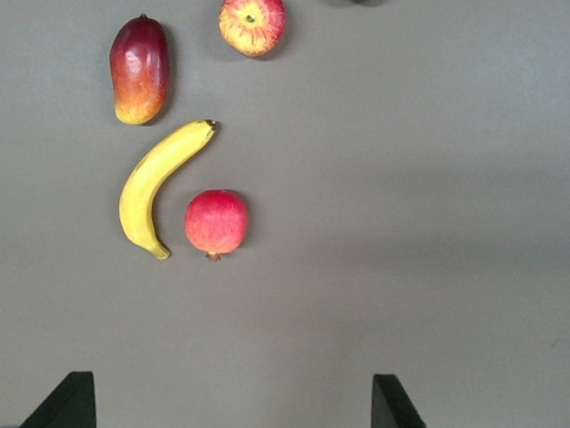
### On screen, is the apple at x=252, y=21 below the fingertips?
No

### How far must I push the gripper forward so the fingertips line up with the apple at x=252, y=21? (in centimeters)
Roughly 36.4 cm

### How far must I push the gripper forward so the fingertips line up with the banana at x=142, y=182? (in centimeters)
Roughly 41.7 cm

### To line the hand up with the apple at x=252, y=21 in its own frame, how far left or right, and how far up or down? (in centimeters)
0.2 cm to the left, 24.5 cm up

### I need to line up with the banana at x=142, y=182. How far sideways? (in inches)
5.4 in to the left

